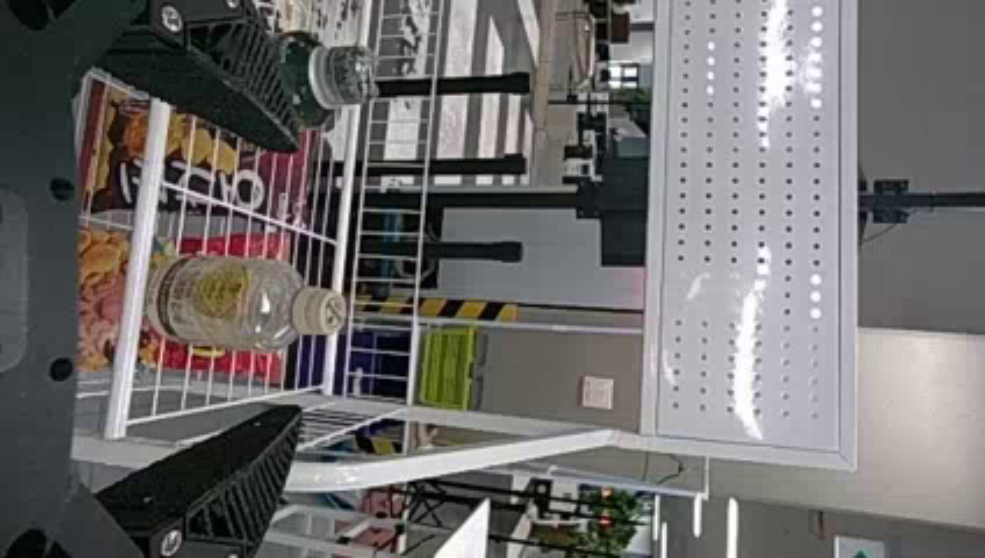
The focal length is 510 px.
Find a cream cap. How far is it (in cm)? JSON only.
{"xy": [319, 312], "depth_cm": 32.2}
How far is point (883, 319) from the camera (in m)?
2.47
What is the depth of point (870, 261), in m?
2.53
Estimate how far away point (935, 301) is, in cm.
238.3
